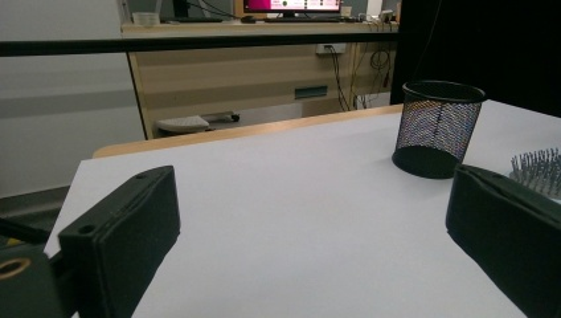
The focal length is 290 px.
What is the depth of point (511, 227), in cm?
6.7
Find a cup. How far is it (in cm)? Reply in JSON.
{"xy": [435, 130], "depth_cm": 31.8}
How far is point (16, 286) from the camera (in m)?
0.049
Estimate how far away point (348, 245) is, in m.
0.242
